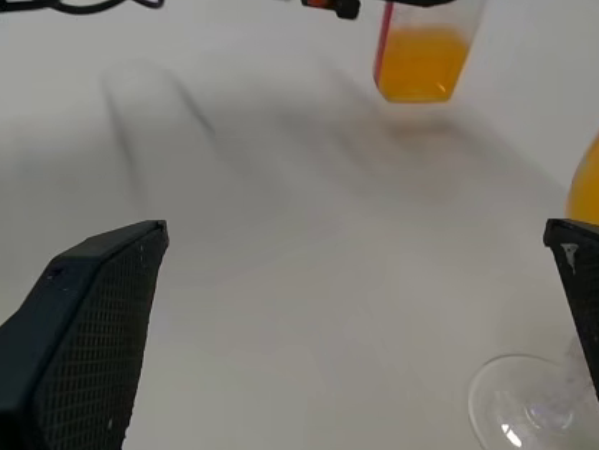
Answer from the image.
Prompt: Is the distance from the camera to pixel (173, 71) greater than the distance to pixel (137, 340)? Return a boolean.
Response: True

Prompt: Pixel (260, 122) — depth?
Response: 39.2 cm

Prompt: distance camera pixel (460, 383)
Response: 25.8 cm

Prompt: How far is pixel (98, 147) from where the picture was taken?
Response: 35.3 cm

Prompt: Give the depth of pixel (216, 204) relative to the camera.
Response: 32.7 cm

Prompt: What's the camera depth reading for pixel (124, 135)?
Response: 36.5 cm

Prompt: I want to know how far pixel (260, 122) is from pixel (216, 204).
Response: 9.0 cm

